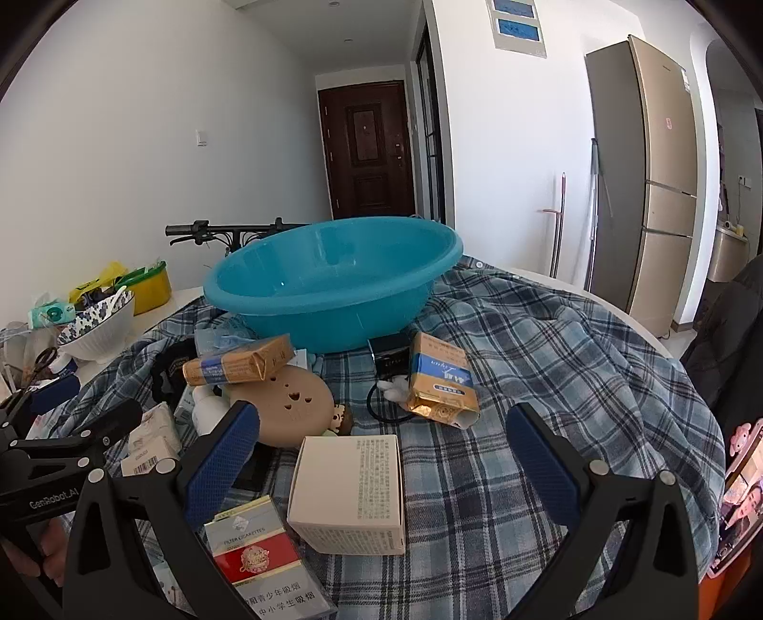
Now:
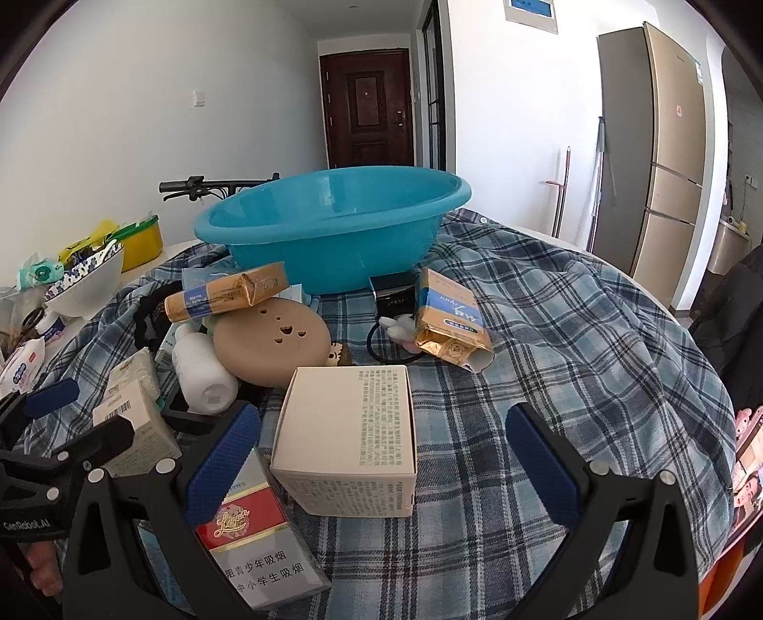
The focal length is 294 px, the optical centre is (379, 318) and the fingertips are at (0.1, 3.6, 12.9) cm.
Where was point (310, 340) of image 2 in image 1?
[315, 406]
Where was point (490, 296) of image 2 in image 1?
[482, 351]
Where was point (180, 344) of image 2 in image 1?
[199, 407]
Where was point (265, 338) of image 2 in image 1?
[276, 405]
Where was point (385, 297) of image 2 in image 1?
[383, 358]
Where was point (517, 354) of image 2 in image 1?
[503, 408]
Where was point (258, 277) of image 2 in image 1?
[267, 352]
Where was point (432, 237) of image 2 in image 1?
[428, 291]
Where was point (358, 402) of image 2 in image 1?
[356, 467]
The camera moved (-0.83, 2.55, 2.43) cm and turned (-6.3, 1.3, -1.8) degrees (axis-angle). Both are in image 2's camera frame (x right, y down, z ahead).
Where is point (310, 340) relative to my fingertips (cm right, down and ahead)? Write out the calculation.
In image 1: (315, 406)
Lens distortion: too large to triangulate
Estimated depth ≈ 18.1 cm
Right of the camera = (x - centre x) × depth / focal length = (310 - 379) × 18.1 / 294 = -4.2 cm
Down from the camera = (y - centre y) × depth / focal length = (340 - 318) × 18.1 / 294 = 1.4 cm
Offset = (right, down, depth) - fingertips = (-4.2, 1.4, 18.1) - (0.1, 3.6, 12.9) = (-4.3, -2.2, 5.2) cm
Is that point where the fingertips would close? no
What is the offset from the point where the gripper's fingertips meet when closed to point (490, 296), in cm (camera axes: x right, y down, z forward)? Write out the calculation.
In image 1: (482, 351)
Lens distortion: too large to triangulate
Estimated depth ≈ 25.5 cm
Right of the camera ≈ 10.2 cm
Down from the camera ≈ -1.9 cm
Offset = (right, down, depth) - fingertips = (10.2, -1.9, 25.5) - (0.1, 3.6, 12.9) = (10.1, -5.5, 12.6) cm
Is that point where the fingertips would close? no
